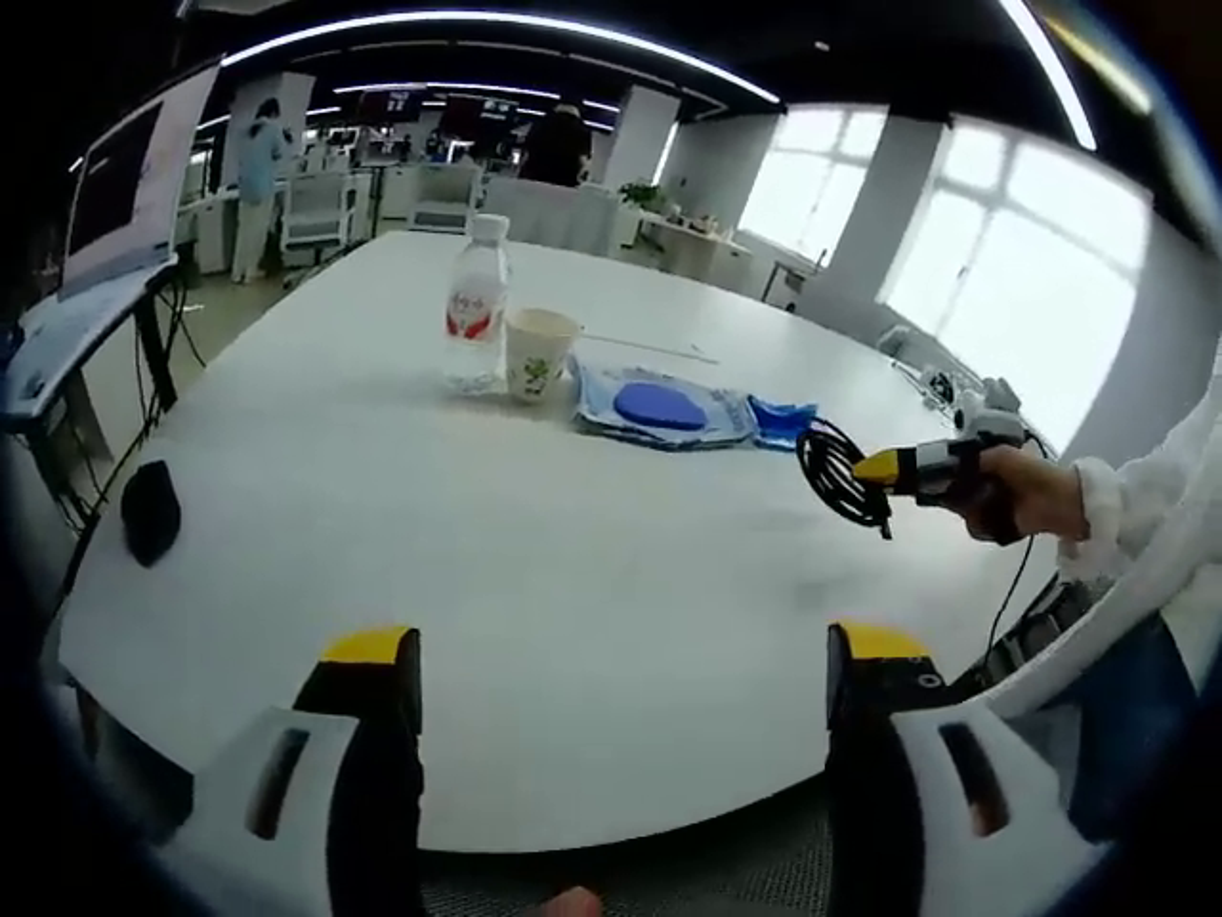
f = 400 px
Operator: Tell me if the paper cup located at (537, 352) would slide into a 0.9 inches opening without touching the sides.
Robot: no
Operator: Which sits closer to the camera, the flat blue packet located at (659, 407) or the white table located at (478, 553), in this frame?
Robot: the white table
